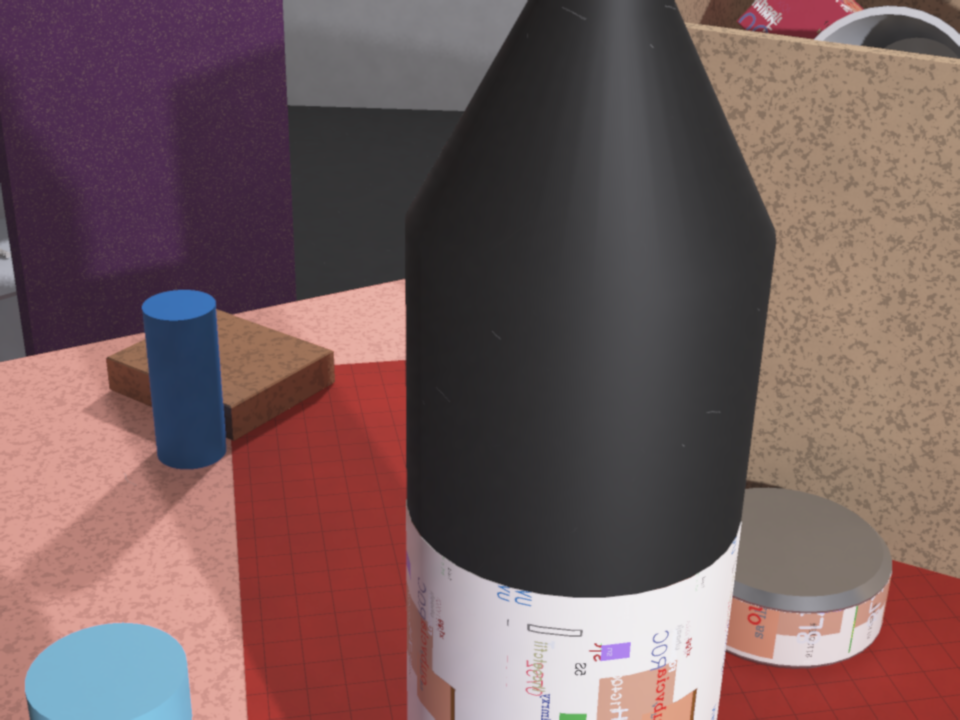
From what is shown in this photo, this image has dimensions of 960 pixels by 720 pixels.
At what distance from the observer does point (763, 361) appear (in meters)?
0.599

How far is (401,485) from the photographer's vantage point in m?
0.655

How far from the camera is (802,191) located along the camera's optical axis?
0.560m

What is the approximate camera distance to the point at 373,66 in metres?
3.955

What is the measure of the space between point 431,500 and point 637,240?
87 millimetres

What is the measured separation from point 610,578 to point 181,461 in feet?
1.252

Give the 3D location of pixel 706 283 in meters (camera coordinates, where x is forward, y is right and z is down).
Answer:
(0.296, 0.049, -0.016)

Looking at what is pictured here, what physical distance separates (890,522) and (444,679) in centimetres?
31.0

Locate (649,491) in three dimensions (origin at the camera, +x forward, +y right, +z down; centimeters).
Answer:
(31.4, 3.9, 3.0)

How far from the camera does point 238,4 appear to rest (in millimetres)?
1744

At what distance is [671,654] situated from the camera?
341 mm

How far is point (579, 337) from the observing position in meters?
0.294

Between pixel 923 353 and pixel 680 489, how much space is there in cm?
28.3

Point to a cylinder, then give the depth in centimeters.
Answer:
[185, 378], 64.2 centimeters

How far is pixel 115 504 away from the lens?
63.7 centimetres

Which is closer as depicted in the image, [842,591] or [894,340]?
[842,591]

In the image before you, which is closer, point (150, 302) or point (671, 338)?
point (671, 338)

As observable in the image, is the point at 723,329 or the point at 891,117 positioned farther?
the point at 891,117
